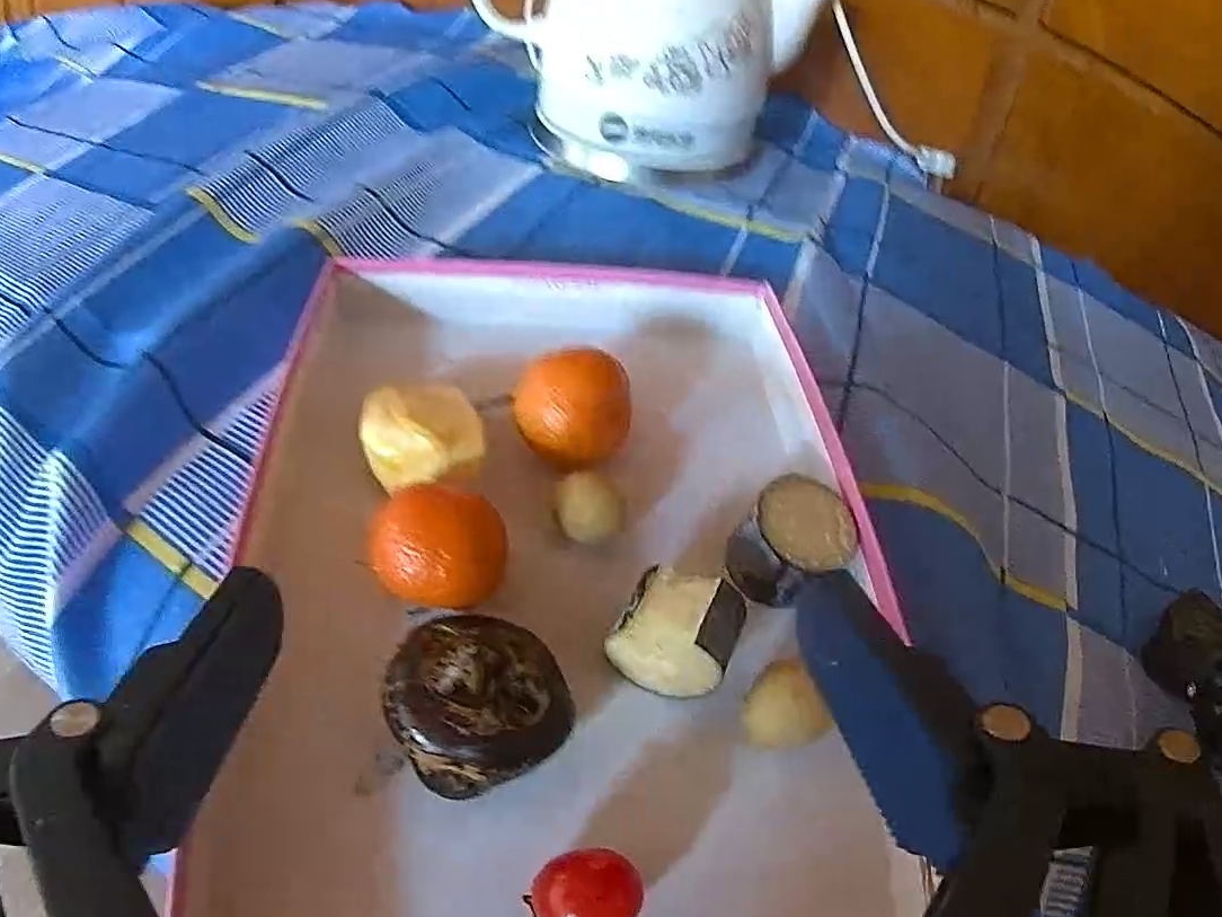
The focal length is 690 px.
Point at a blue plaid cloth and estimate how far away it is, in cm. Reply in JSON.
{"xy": [64, 266], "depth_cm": 30.9}
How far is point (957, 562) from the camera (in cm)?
20.8
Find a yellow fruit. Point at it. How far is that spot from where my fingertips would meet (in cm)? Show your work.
Where the fingertips would meet: at (537, 558), depth ≈ 13.1 cm
Yellow fruit: at (421, 434), depth ≈ 20.9 cm
Ahead = object depth - fingertip depth = 20.9 - 13.1 = 7.8 cm
Right of the fingertips ≈ -3.5 cm
Down from the fingertips ≈ -1.7 cm
Straight-line distance = √(ahead² + right² + down²) = √(7.8² + (-3.5)² + (-1.7)²) = 8.7 cm
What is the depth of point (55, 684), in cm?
17.6
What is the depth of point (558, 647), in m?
0.192
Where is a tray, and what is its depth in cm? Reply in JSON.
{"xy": [352, 913], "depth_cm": 13.0}
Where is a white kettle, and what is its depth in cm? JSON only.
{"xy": [658, 42], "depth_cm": 35.2}
